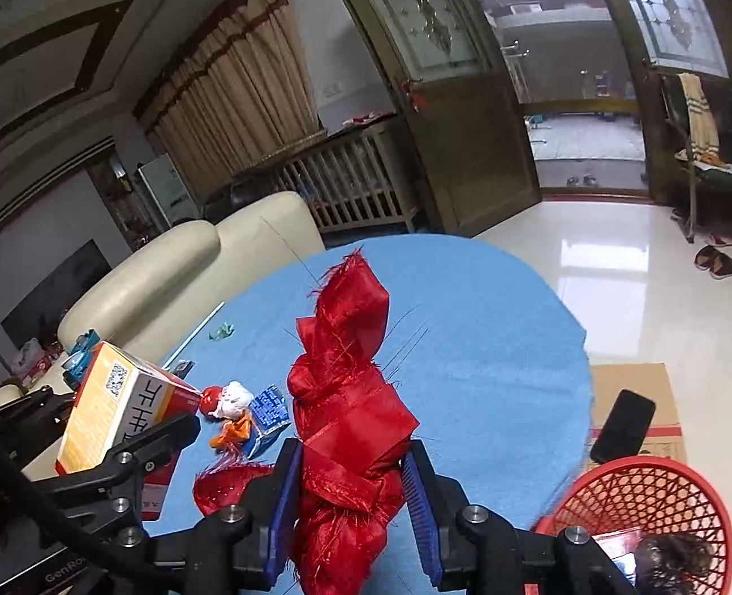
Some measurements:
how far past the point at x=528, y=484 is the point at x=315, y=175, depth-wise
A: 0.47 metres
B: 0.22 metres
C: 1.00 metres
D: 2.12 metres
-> D
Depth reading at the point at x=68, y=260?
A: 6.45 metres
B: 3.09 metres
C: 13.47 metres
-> B
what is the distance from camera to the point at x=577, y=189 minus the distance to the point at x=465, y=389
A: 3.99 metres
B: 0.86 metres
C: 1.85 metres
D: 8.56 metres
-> C
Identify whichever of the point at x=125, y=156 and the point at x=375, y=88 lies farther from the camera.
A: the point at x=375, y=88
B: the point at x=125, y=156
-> B
